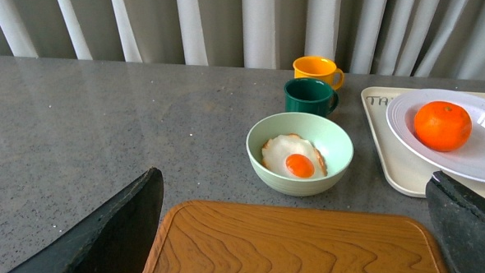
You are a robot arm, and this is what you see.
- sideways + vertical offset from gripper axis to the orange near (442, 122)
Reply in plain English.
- Move 24 centimeters right and 17 centimeters down.
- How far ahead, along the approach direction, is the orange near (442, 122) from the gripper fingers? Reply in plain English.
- About 30 centimeters.
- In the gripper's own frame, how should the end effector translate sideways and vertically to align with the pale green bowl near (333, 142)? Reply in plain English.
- You'd move 8 centimeters right and 18 centimeters down.
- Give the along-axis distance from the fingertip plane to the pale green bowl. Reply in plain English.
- Approx. 28 centimeters.
